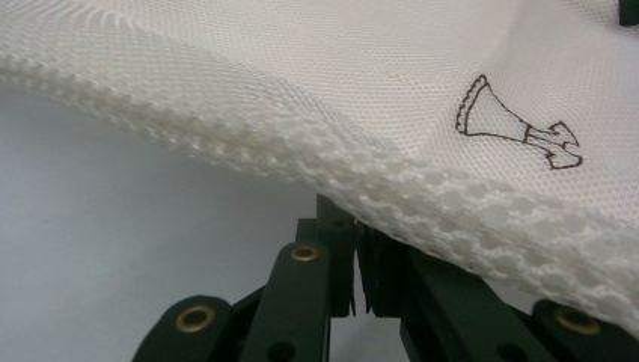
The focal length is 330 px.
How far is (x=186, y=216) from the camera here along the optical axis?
0.155 metres

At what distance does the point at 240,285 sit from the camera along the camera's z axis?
0.455 ft

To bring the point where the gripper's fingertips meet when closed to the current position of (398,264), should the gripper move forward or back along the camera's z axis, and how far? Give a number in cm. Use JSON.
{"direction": "back", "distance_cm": 3.4}

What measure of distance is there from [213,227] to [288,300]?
0.105 metres

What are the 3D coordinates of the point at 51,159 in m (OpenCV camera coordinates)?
(-0.134, -0.011, 0.162)

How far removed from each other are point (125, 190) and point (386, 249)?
13.6 centimetres

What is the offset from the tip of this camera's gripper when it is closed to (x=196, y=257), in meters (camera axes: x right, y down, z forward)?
(-0.064, 0.026, 0.031)

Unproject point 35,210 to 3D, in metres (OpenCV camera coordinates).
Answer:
(-0.129, 0.013, 0.148)

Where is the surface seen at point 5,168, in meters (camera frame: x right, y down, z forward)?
(-0.151, -0.006, 0.156)

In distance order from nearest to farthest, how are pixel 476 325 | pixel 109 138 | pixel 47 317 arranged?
pixel 476 325 → pixel 47 317 → pixel 109 138

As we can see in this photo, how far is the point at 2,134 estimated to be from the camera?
0.541 feet

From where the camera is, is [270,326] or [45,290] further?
[45,290]

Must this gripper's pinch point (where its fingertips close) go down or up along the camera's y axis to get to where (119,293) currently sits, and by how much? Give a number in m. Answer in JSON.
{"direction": "down", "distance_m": 0.039}

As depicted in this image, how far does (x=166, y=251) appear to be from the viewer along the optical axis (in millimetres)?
145

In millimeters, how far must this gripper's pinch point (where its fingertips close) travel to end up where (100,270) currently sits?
109

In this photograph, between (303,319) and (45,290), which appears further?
(45,290)

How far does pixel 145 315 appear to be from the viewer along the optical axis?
0.130 metres

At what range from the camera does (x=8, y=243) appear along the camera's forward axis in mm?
139

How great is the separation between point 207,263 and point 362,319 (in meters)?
0.071

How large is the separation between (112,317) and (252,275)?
0.184 ft

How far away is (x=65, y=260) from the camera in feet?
0.452

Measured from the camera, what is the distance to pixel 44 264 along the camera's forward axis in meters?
0.136

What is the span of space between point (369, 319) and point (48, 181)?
0.532 feet

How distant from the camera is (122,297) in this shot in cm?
13.3

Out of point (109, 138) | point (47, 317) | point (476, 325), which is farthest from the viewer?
point (109, 138)

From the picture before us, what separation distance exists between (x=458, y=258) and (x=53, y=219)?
16.8 cm

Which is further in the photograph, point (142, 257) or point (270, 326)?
point (142, 257)
